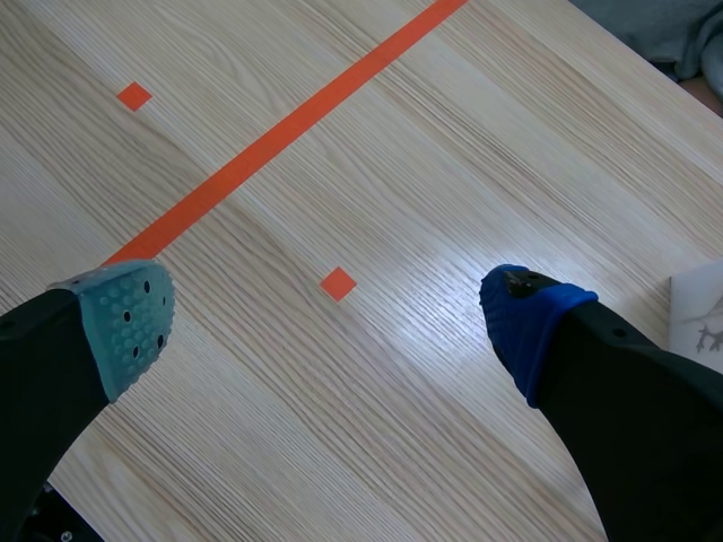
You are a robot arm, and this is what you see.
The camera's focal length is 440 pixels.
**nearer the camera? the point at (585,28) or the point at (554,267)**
point at (554,267)

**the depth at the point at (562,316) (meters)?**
0.091

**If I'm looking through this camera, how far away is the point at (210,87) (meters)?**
0.357

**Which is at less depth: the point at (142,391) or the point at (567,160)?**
point at (142,391)

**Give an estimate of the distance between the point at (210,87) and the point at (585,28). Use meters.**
0.377

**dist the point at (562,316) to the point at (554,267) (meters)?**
0.291

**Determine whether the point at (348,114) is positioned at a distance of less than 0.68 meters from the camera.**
Yes.

